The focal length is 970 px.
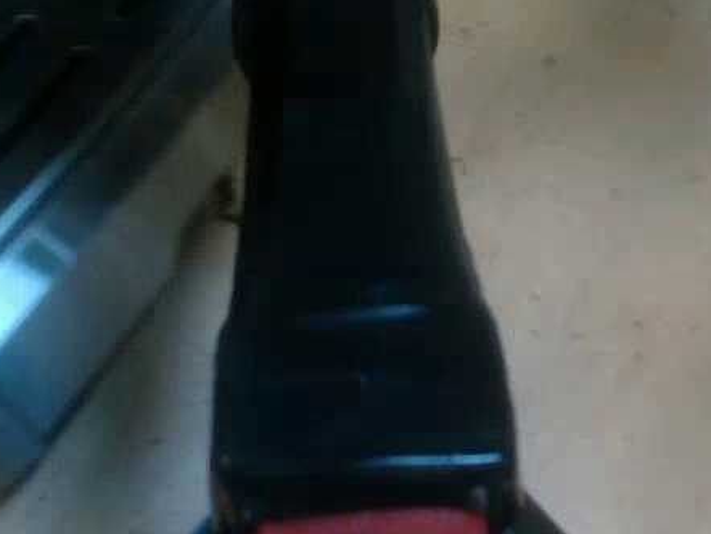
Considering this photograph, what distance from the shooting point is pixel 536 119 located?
31.7cm

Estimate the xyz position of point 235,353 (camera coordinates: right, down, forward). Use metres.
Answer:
(-0.011, 0.008, 0.091)

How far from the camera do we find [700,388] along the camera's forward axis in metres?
0.282

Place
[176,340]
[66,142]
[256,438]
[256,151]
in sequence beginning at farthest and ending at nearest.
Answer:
[176,340], [66,142], [256,151], [256,438]

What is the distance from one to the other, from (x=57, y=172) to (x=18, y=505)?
86 millimetres

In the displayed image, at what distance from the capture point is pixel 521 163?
1.015ft

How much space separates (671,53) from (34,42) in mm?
209

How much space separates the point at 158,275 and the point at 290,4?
14.8 cm

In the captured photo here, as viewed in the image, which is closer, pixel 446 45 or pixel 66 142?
pixel 66 142

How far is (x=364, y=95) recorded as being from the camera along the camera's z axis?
0.366ft

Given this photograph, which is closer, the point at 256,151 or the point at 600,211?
the point at 256,151

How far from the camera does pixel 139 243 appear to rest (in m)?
0.240

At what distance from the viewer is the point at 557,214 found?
302 mm

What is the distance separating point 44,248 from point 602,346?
0.519 feet

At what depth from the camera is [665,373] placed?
282 millimetres

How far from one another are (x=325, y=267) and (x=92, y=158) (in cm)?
14.4

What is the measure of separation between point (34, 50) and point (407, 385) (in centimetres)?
18.0

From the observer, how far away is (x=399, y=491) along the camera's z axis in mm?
83

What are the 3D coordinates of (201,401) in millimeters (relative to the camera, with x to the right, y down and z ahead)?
(-42, 36, 261)

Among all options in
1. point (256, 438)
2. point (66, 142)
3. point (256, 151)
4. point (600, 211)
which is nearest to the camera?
point (256, 438)

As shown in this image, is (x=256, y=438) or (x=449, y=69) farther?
(x=449, y=69)

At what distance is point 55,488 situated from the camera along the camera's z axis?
9.63 inches

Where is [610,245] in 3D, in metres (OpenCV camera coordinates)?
(0.077, -0.006, 0.300)
